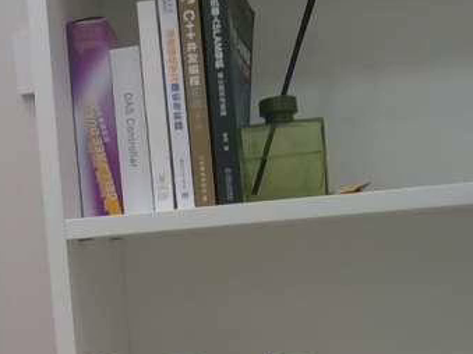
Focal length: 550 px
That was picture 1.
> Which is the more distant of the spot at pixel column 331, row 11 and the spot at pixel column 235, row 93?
It's the spot at pixel column 331, row 11.
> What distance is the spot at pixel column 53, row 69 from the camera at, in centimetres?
Maybe 50.2 cm.
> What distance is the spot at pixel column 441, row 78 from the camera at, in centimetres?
The camera is 73.9 cm from the spot at pixel column 441, row 78.
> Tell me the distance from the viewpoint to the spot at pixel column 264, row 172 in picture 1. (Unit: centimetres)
60.0 cm.
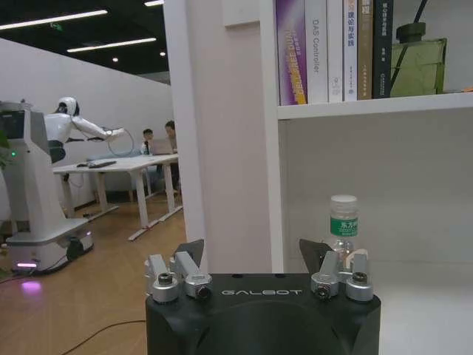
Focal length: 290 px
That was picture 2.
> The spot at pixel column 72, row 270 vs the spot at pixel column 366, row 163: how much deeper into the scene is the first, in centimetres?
The spot at pixel column 72, row 270 is farther by 171.2 cm.
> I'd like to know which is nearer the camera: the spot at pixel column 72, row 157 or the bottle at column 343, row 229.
The bottle at column 343, row 229 is in front.
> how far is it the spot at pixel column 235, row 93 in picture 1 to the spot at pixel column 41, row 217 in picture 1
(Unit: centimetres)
Just about 34.7 cm.
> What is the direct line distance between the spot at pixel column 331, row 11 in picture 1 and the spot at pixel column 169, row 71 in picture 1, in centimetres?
Roughly 29.0 cm in a straight line.
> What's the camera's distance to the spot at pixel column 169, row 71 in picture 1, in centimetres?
The camera is 54.8 cm from the spot at pixel column 169, row 71 in picture 1.
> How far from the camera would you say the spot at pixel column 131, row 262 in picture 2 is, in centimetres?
243.2 cm, roughly.
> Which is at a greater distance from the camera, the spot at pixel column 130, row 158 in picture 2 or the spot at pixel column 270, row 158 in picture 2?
The spot at pixel column 130, row 158 in picture 2 lies farther out.
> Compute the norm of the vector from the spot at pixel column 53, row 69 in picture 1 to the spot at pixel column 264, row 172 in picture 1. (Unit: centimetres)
23.9 cm or so.
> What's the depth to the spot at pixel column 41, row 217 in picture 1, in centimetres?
The camera is 72.9 cm from the spot at pixel column 41, row 217 in picture 1.
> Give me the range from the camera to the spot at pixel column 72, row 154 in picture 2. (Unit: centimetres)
It's about 386.8 cm away.
